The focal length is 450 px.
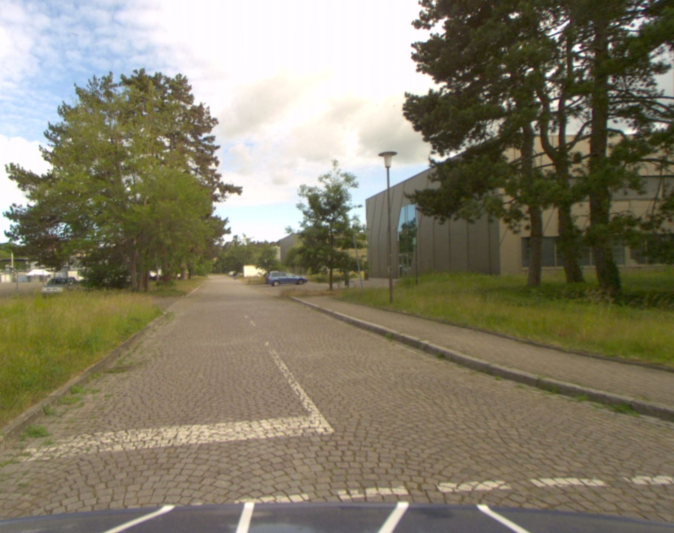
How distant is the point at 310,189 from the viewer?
2890 cm

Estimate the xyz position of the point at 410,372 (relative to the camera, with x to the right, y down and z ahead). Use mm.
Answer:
(1149, 1785, 8005)

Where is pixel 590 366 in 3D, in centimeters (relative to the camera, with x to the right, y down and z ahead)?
(382, 156, 794)

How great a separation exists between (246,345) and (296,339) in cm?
153

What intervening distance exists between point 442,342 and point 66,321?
8.28 m

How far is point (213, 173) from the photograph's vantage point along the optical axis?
42.1 meters

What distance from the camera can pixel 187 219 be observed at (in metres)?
25.7

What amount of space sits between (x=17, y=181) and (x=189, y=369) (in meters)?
35.3

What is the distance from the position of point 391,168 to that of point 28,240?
93.4 feet

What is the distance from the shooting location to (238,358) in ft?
27.6

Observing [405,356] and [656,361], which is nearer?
[656,361]

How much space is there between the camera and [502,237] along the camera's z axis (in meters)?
33.2

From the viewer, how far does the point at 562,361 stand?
8335 millimetres

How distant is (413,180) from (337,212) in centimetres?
2108

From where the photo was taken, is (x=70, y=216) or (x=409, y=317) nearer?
(x=409, y=317)

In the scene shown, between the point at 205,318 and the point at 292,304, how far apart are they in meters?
7.23

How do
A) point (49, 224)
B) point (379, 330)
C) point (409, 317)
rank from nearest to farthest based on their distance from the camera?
point (379, 330) < point (409, 317) < point (49, 224)

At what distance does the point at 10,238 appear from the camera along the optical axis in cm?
3151

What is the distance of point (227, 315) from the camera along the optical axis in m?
16.6

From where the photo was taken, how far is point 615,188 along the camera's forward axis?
14.8m

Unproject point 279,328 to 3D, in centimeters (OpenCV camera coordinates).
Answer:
(-174, 179, 1312)

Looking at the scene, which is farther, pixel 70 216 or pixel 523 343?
pixel 70 216

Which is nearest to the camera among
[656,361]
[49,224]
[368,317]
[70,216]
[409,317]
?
[656,361]
